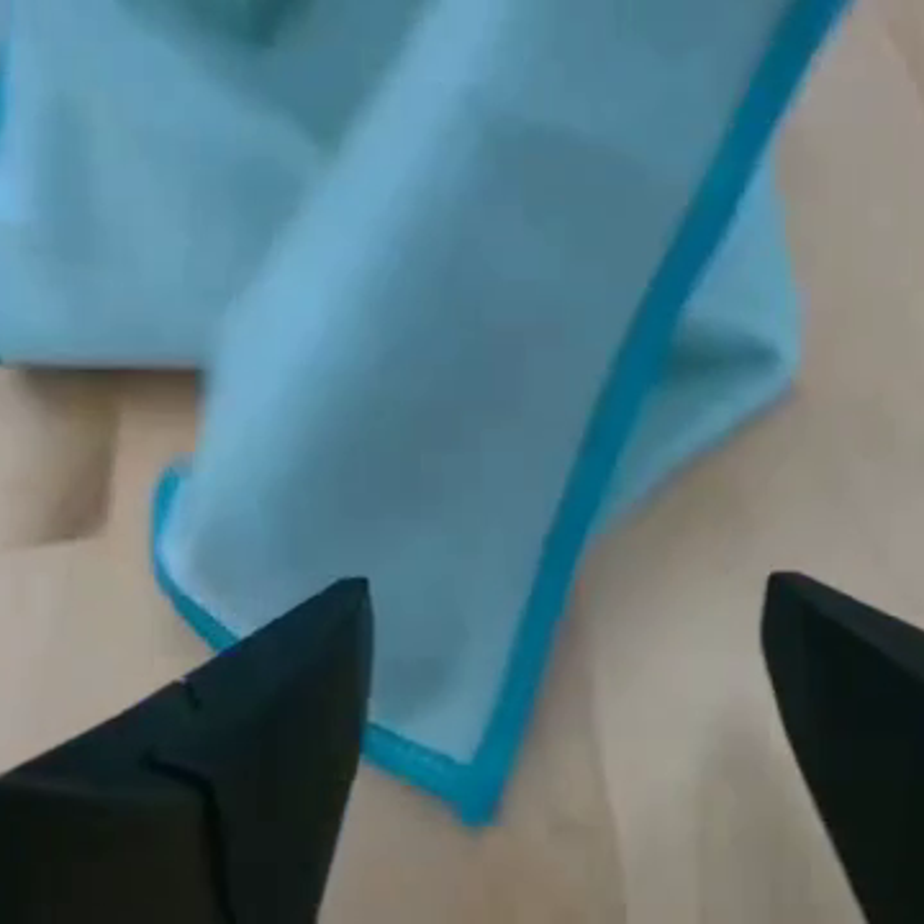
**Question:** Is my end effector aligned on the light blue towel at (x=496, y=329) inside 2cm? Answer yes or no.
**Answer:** No

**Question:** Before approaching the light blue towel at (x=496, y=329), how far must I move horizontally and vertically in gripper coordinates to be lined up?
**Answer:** Left: 0.9cm and up: 3.1cm

